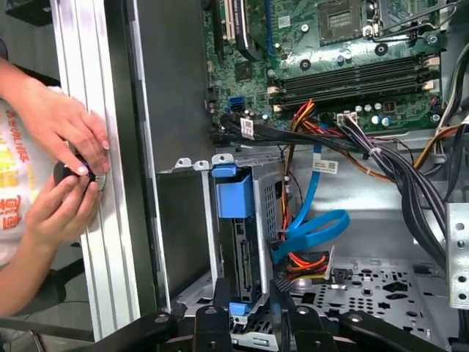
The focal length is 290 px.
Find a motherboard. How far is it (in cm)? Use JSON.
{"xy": [360, 58], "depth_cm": 29.5}
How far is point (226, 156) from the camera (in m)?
0.210
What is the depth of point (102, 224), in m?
0.490
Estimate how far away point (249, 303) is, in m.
0.223
